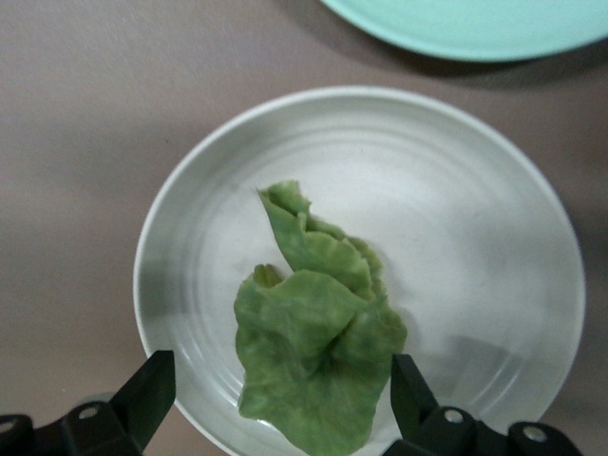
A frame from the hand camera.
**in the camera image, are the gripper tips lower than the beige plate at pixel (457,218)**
Yes.

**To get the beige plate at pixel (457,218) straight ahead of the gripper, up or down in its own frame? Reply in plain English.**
For pointing at the beige plate at pixel (457,218), the required vertical shift in gripper coordinates is up.

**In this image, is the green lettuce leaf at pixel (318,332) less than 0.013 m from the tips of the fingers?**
no

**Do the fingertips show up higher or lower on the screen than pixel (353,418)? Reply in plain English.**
The fingertips are higher in the 2D image.

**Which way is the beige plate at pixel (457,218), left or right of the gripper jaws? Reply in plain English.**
Relative to the end effector, the beige plate at pixel (457,218) falls on the right.

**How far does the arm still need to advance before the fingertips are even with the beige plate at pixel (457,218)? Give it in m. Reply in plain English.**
In the pointing direction, the distance still to close between the jaws and the beige plate at pixel (457,218) is 0.006 m.

